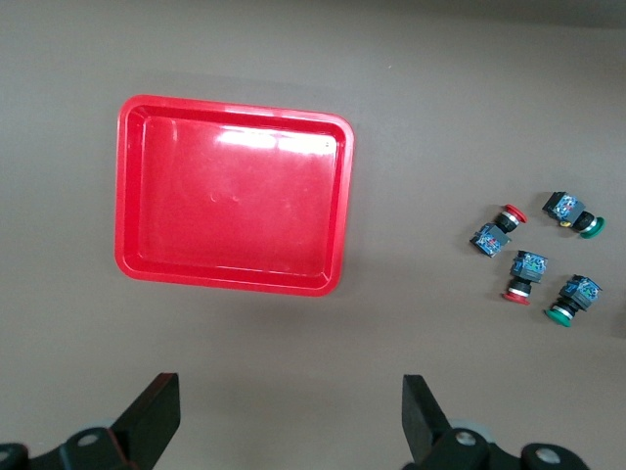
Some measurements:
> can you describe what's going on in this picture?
it's a view looking down at an empty, shiny red tray, with four small dark objects grouped off to the right. two of the little objects have red ends and two have green ends. the black fingers of a gripper poke in at the bottom.
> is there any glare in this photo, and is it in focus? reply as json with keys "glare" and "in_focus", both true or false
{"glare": true, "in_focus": true}
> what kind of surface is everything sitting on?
a plain, smooth grey surface
> Which direction along the image's vertical axis must the gripper shift to point at the red tray at x=235, y=196?
up
